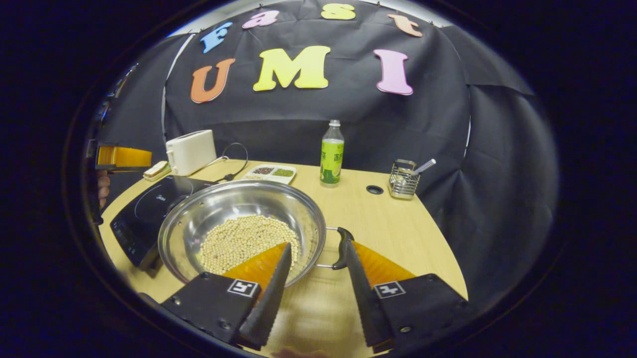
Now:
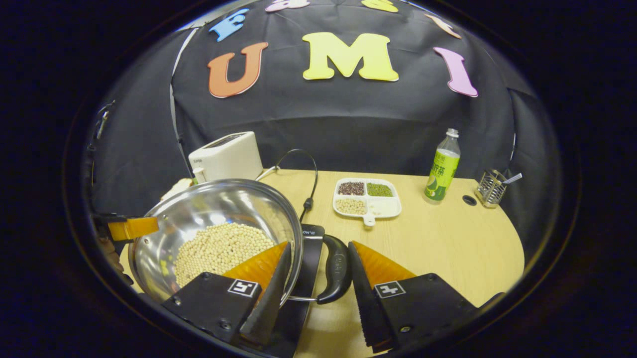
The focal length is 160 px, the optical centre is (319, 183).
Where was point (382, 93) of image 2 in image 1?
[312, 98]
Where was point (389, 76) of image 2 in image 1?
[319, 84]
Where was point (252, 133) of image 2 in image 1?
[210, 131]
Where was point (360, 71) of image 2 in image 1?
[296, 82]
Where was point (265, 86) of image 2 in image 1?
[228, 95]
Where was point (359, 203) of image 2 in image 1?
[260, 178]
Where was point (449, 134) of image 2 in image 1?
[330, 124]
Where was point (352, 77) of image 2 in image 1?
[289, 87]
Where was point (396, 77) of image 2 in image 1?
[325, 84]
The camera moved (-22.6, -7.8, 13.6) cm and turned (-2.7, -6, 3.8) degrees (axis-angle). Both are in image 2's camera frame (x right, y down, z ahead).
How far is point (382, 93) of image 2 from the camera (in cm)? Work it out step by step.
Same point in image 1: (312, 98)
Lens distortion: too large to triangulate
Depth by eye ~ 45.3 cm
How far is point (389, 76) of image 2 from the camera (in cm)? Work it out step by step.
Same point in image 1: (319, 84)
Lens distortion: too large to triangulate
Depth by eye ~ 41.5 cm
